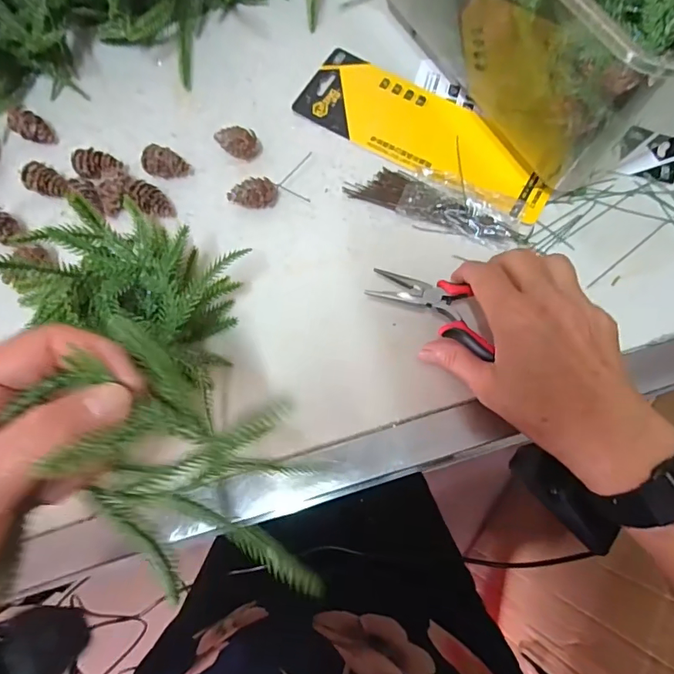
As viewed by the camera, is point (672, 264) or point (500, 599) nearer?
point (672, 264)

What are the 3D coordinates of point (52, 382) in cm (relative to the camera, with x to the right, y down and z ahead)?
(-11.0, 1.8, 18.4)

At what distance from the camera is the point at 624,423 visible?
0.233 metres

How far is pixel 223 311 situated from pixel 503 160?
252 millimetres

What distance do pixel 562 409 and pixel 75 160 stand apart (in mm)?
388

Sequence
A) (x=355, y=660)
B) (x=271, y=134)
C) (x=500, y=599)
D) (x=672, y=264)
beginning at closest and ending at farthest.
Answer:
1. (x=355, y=660)
2. (x=672, y=264)
3. (x=271, y=134)
4. (x=500, y=599)

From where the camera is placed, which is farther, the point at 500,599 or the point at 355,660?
the point at 500,599

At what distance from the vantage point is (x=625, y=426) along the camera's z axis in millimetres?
233

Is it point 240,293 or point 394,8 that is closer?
point 240,293

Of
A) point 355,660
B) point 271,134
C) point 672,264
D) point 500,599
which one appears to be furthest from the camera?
point 500,599

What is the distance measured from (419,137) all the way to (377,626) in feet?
1.278

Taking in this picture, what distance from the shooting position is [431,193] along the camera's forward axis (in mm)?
357

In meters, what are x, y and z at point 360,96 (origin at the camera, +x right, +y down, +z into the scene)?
(0.020, -0.206, 0.398)

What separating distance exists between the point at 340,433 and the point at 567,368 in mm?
145

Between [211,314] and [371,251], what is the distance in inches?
5.04

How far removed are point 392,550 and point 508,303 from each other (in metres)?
0.313

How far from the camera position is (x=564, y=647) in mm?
636

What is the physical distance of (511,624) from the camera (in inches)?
28.11

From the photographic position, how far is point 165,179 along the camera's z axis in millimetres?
378

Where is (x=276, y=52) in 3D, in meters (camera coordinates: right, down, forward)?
(-0.054, -0.256, 0.421)

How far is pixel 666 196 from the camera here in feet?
1.173

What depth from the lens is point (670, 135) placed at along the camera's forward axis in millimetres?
369

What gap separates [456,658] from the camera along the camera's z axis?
1.137ft
